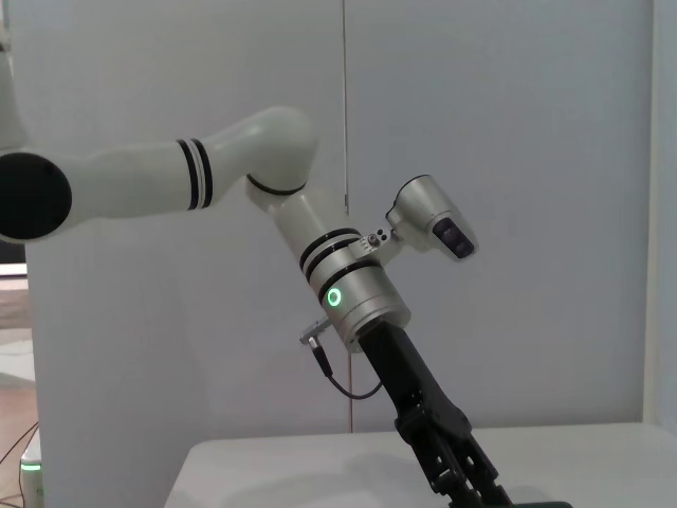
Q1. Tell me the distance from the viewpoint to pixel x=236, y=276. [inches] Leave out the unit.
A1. 30.1

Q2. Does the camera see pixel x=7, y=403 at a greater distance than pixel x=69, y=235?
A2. yes

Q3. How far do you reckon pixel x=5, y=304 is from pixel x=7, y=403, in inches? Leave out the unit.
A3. 49.0

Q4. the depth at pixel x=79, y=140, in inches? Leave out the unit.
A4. 28.9

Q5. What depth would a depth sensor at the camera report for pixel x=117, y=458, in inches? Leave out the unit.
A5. 30.5

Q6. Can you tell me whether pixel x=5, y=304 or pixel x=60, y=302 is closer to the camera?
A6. pixel x=60, y=302

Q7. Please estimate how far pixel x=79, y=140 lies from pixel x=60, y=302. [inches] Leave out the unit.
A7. 7.4

